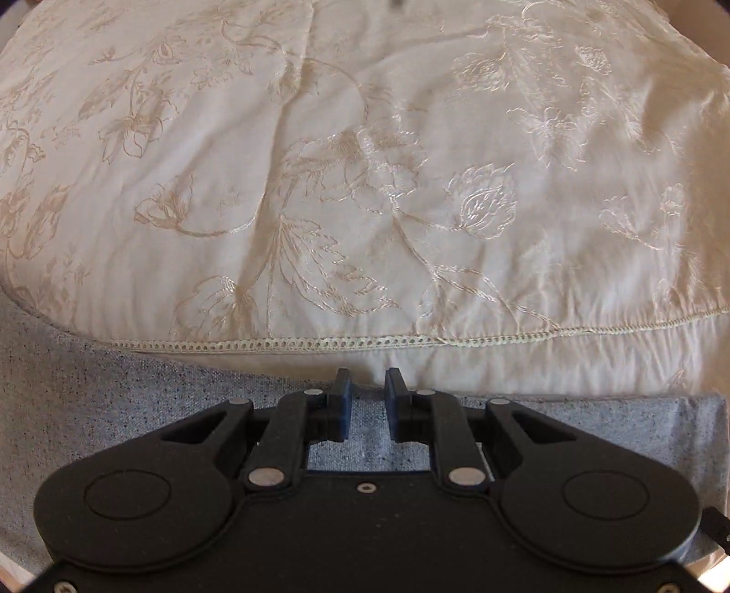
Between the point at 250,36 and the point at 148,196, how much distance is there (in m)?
0.187

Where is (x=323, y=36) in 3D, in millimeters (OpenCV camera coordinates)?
(-41, -239, 237)

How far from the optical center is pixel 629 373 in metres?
0.201

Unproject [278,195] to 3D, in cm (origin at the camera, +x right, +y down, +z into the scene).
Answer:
(-5.5, -6.2, 19.3)

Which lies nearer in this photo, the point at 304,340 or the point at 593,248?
the point at 304,340

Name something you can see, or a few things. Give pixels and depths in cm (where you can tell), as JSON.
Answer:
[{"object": "lace-trimmed hem", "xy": [320, 345]}, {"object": "pants", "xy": [114, 411], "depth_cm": 15.8}, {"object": "bedspread", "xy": [365, 183], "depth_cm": 20.2}]

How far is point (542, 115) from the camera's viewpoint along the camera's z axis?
0.249 meters

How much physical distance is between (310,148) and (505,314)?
16.3cm

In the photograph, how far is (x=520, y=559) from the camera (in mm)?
37

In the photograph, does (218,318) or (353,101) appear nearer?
(218,318)

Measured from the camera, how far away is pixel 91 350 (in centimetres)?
16.1

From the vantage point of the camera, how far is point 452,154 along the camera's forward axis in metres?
0.223

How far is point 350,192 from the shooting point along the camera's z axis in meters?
0.199

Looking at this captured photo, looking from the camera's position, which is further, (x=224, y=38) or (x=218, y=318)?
(x=224, y=38)

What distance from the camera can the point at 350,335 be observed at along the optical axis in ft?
0.595

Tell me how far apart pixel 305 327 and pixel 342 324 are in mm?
20

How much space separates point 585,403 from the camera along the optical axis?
0.640 ft

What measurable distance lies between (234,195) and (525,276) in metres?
0.192
